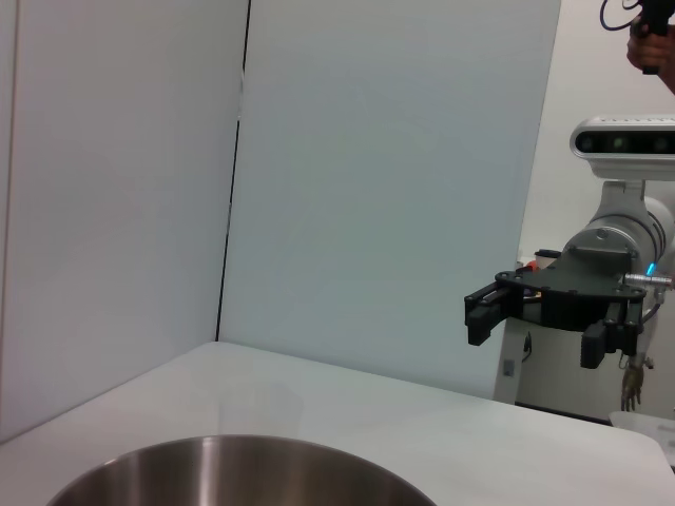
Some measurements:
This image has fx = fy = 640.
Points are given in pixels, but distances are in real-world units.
[INFO] est. distance pixel (x=307, y=377) to pixel (x=385, y=15): 47 cm
[INFO] pixel (x=307, y=377) observed depth: 83 cm
[INFO] spatial distance pixel (x=267, y=174) to pixel (x=371, y=413): 36 cm
[INFO] which nearer pixel (x=394, y=260) vs pixel (x=371, y=413): Pixel (x=371, y=413)
[INFO] pixel (x=523, y=108) observed depth: 78 cm
[INFO] depth at pixel (x=267, y=174): 89 cm
[INFO] pixel (x=521, y=472) camera range: 64 cm
